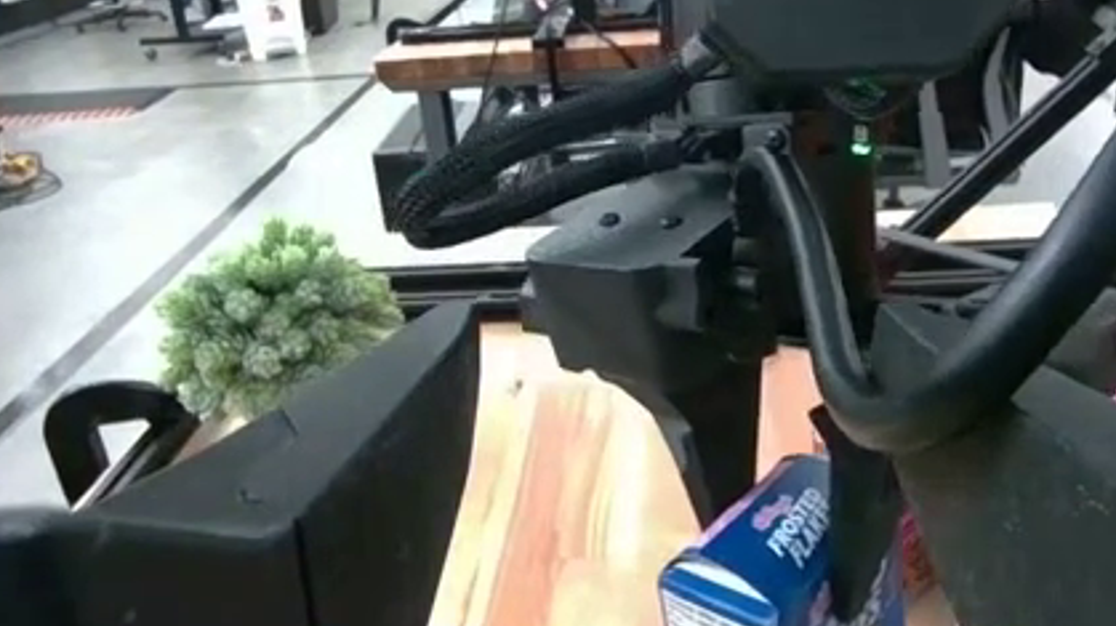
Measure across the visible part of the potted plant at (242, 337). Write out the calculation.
Physical size ≈ 13.8 cm
Edge pixels: (171, 387), (352, 261)
Apparent size = √((352 − 171)² + (387 − 261)²) = 221 px
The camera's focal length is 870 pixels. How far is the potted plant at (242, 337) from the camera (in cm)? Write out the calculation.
Depth = focal length × physical size / apparent size = 870 × 13.8 / 221 = 54.3 cm
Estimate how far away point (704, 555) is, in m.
0.24
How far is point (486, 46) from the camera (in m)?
1.76
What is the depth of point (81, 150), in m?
4.18
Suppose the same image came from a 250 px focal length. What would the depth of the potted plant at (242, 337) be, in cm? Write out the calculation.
Depth = focal length × physical size / apparent size = 250 × 13.8 / 221 = 15.6 cm
